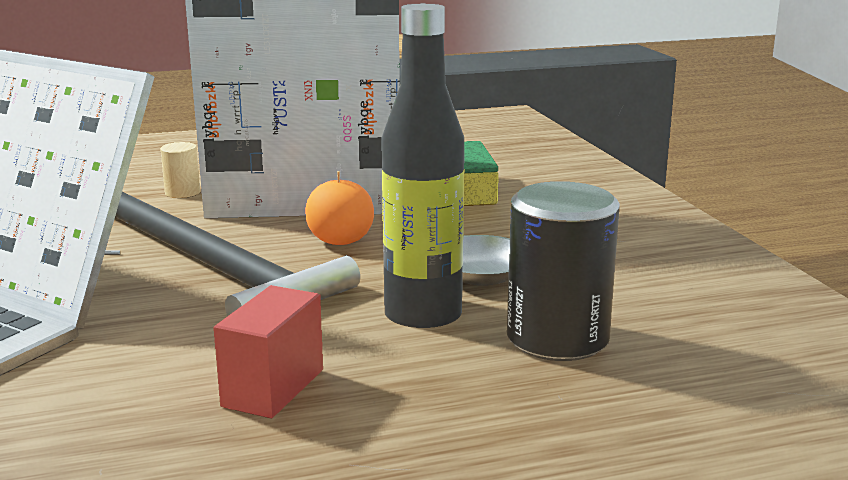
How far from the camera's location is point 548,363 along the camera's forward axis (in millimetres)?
701

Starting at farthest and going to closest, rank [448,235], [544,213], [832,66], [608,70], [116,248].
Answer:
[832,66], [608,70], [116,248], [448,235], [544,213]

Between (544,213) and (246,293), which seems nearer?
(544,213)

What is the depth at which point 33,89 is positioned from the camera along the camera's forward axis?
79.5 cm

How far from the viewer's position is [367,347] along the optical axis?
72.3 centimetres

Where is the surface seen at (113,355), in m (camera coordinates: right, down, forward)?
(-0.219, 0.081, 0.712)

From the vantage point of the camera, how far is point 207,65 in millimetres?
918

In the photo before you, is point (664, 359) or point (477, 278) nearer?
point (664, 359)

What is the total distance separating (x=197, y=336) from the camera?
73.9 cm

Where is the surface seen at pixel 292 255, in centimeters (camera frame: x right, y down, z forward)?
(-11.5, 1.4, 88.4)

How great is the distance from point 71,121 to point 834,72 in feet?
15.46

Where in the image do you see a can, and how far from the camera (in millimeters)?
(561, 269), 674 millimeters

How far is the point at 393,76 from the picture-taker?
93.4 centimetres

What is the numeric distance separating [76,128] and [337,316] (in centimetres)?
24.3

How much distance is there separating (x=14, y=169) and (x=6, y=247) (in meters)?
0.06

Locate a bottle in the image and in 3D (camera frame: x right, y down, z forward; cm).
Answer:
(423, 182), at (0.0, -4.0, 71.0)

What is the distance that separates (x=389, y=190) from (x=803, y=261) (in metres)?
2.36

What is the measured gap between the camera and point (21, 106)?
79.8 cm

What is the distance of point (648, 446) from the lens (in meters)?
0.60
